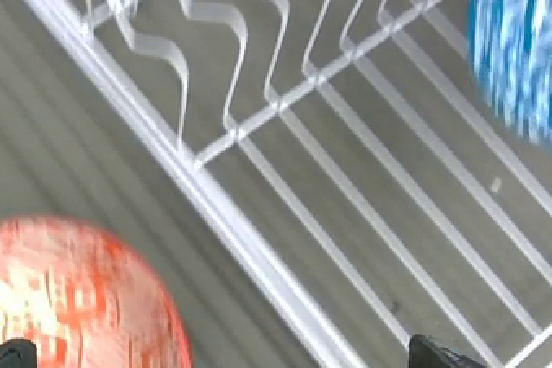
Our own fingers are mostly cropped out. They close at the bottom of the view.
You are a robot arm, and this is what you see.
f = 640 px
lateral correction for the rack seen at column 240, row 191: right
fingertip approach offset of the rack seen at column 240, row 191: 196 millimeters
